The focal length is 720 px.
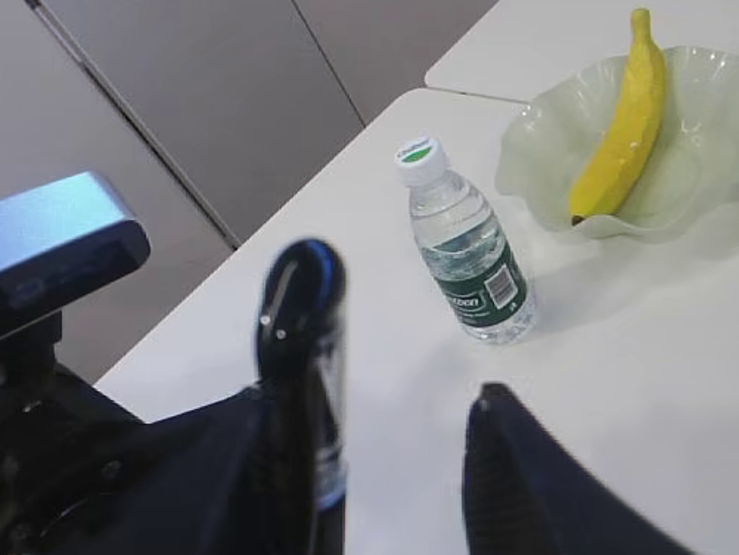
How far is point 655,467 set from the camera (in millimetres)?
444

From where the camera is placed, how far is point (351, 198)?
2.610 feet

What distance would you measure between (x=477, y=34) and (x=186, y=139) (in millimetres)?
593

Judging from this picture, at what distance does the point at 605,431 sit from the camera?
1.559 feet

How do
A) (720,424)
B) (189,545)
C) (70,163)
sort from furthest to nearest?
(70,163) → (720,424) → (189,545)

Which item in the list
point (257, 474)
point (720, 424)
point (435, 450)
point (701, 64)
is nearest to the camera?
point (257, 474)

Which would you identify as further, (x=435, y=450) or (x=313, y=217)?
(x=313, y=217)

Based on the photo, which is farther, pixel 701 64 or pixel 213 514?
pixel 701 64

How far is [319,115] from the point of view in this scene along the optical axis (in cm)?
149.3

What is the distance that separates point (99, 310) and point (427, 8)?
2.995ft

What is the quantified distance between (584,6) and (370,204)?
1.185 ft

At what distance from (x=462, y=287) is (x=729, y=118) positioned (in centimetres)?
27.2

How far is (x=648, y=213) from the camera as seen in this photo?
1.922 ft

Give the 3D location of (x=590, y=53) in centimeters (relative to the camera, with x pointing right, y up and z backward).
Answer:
(24.0, 24.3, -78.1)

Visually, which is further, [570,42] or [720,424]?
[570,42]

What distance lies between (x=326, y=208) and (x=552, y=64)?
298 mm

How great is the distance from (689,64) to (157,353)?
585 millimetres

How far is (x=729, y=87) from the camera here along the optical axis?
586 millimetres

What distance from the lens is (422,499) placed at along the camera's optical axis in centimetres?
50.4

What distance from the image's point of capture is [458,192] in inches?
19.14

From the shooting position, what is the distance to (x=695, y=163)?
23.61 inches

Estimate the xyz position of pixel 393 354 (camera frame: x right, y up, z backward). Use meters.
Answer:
(0.020, -0.065, -0.608)

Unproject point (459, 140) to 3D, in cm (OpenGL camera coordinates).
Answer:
(9.7, 14.8, -77.7)
